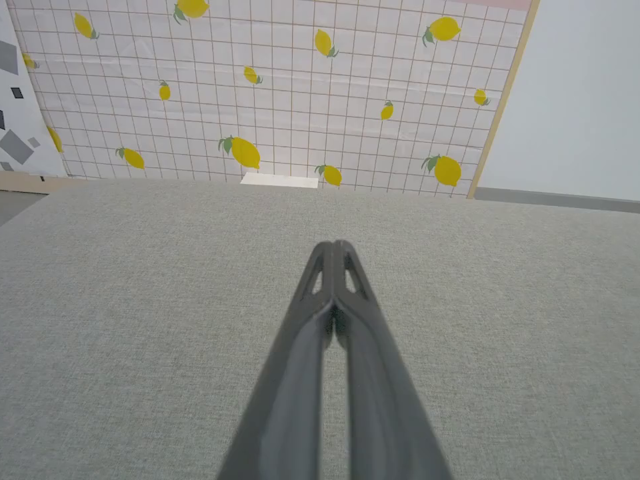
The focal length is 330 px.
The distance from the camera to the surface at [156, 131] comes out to 891mm.
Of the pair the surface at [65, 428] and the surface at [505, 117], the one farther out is the surface at [505, 117].
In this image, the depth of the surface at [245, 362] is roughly 223mm.
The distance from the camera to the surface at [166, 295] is 267mm.
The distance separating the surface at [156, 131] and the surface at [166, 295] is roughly 787mm.
